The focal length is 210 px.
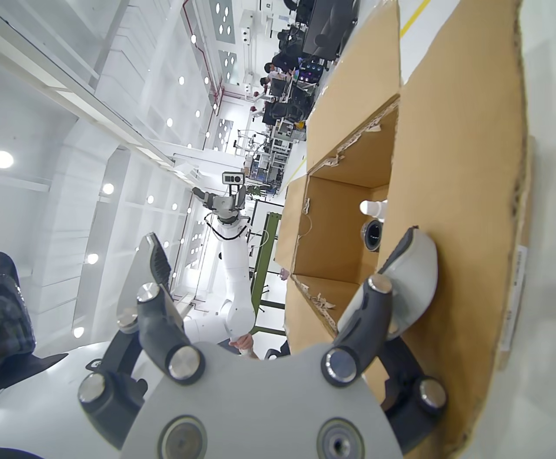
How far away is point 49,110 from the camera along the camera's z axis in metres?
3.441

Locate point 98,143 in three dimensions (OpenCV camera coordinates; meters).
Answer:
(-3.494, -1.579, 4.124)

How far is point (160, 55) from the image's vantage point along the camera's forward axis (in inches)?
178.65

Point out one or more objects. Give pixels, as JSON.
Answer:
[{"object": "pale sticker", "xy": [514, 299]}]

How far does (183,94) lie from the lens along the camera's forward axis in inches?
234.49

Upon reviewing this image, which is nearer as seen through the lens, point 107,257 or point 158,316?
point 158,316

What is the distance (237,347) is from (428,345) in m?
0.717

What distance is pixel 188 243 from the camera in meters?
7.274

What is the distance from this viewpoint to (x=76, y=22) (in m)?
2.983

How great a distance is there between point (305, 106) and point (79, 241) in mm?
5066

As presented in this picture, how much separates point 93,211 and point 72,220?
1.510ft

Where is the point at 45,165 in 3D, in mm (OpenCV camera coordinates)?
(-4080, -994, 3550)

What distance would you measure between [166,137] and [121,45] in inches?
87.23

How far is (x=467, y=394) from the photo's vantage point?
0.073 metres

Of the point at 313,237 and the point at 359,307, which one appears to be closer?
the point at 359,307

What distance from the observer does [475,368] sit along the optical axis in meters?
0.072

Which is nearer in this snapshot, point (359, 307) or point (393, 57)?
point (359, 307)

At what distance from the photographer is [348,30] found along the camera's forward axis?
2.063 m
